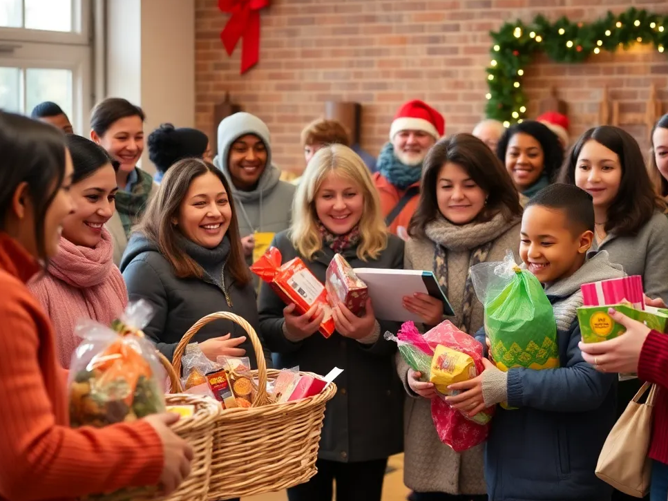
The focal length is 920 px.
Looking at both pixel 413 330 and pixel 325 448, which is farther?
pixel 325 448

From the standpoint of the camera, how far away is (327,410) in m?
3.05

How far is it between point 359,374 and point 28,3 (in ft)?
14.1

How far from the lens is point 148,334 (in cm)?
268

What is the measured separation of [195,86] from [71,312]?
5.42m

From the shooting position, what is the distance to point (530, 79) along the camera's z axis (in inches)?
257

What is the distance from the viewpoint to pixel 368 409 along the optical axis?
3.02 metres

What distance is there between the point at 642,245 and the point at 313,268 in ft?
3.54

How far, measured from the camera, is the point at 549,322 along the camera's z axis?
2.22m

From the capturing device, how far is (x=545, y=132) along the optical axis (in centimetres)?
400

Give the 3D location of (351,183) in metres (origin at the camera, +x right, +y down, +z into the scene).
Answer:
(0.06, -0.22, 3.07)

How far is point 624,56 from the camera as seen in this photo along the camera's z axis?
627 centimetres

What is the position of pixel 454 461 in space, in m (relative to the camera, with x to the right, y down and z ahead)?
(0.38, 0.67, 2.89)

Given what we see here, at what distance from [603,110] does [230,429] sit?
198 inches

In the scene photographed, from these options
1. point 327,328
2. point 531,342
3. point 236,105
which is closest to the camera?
point 531,342

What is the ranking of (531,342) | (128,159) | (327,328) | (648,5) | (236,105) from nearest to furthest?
(531,342) → (327,328) → (128,159) → (648,5) → (236,105)

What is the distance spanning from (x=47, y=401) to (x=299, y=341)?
161cm

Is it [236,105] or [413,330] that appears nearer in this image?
[413,330]

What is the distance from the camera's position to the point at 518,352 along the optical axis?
2252 mm

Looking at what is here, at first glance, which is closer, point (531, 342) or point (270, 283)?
point (531, 342)

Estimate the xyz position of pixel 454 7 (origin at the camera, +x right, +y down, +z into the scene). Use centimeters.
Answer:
(88, -179, 672)

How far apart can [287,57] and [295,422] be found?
18.2 feet

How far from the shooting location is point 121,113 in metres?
3.91
